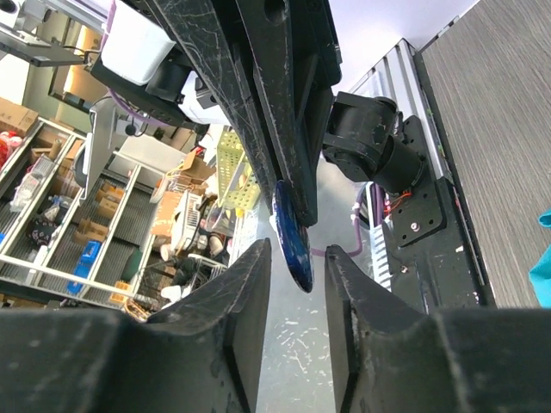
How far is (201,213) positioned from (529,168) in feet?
9.385

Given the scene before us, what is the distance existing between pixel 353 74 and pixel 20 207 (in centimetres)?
377.8

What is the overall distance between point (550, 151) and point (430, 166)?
140mm

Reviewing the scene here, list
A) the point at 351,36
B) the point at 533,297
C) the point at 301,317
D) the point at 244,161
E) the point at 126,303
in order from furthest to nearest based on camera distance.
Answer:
1. the point at 126,303
2. the point at 244,161
3. the point at 351,36
4. the point at 301,317
5. the point at 533,297

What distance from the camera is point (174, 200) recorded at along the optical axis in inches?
135.83

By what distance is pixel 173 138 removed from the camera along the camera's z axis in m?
4.818

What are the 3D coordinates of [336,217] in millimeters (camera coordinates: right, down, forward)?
(101, 18, 610)

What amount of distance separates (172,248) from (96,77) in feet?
8.990

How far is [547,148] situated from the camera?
34.2 centimetres

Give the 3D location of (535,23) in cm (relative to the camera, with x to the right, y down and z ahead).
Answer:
(30.9, -21.7, 41.6)

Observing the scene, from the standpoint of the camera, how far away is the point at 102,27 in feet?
2.165

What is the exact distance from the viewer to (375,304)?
8.2cm

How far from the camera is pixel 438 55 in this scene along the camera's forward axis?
55.4 centimetres

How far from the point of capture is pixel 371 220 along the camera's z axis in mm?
527

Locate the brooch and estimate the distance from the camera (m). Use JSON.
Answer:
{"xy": [291, 237], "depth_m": 0.135}

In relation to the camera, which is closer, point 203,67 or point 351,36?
point 203,67

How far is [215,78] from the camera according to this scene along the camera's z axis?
0.144m
